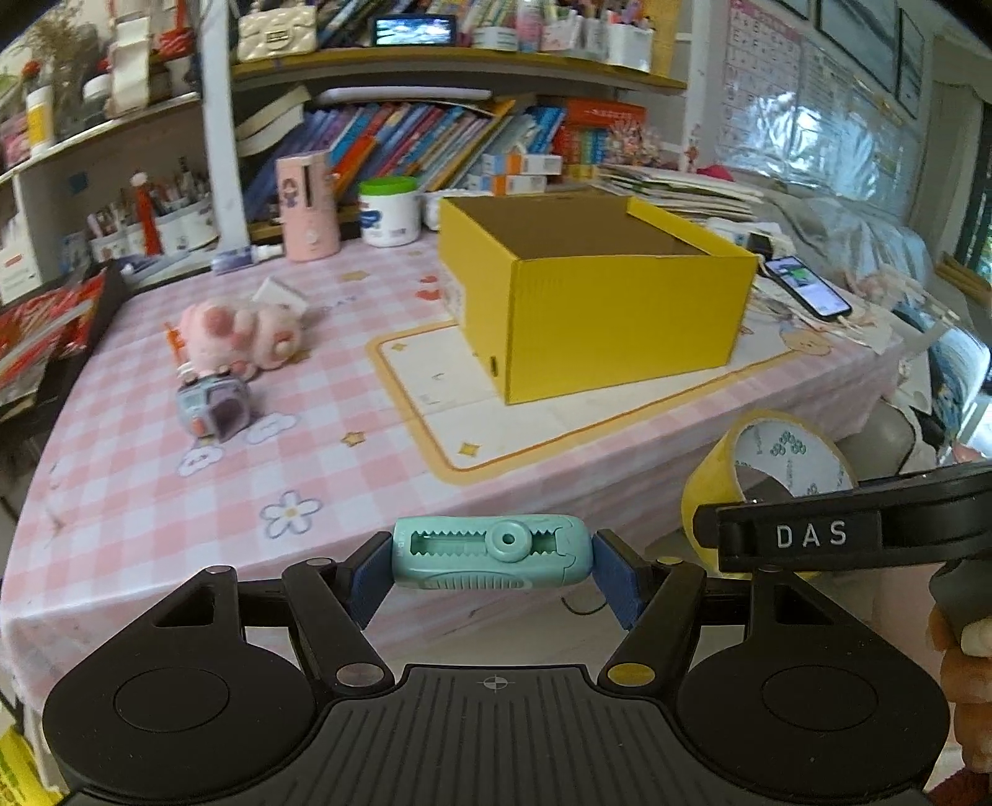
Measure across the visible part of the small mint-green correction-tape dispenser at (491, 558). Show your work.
True size ≈ 2.1 cm
Edges: (491, 518), (492, 589)
Apparent size = √((492 − 491)² + (589 − 518)²) = 71 px
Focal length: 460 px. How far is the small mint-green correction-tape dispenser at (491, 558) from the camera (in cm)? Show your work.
Depth = focal length × true size ÷ apparent size = 460 × 2.1 ÷ 71 = 13.6 cm
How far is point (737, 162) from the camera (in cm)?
127.9
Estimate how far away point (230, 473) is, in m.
0.285
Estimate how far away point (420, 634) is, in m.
0.350
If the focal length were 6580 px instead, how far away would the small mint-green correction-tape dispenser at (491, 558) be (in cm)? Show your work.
Depth = focal length × true size ÷ apparent size = 6580 × 2.1 ÷ 71 = 194.6 cm
